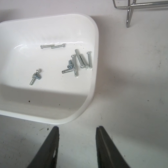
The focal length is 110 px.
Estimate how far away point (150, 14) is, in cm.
22.0
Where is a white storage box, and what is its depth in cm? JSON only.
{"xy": [28, 115], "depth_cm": 14.3}
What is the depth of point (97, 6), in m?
0.266
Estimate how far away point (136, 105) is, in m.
0.173
